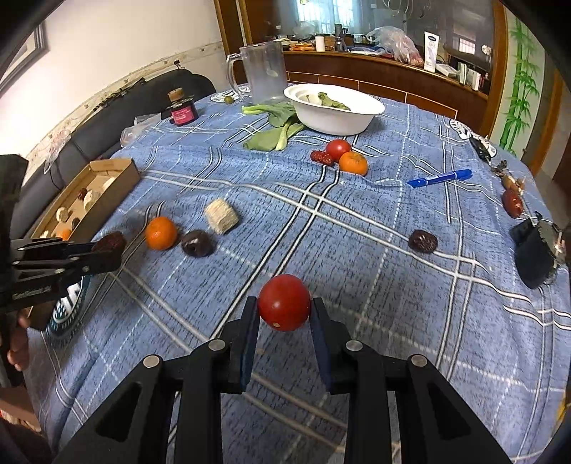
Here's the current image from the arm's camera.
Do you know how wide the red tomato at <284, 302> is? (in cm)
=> 2.8cm
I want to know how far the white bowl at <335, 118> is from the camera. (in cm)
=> 24.4cm
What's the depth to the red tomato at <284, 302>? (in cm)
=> 10.7cm
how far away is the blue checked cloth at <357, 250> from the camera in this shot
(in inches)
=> 6.8in
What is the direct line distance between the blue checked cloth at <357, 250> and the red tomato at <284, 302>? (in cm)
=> 9.3cm
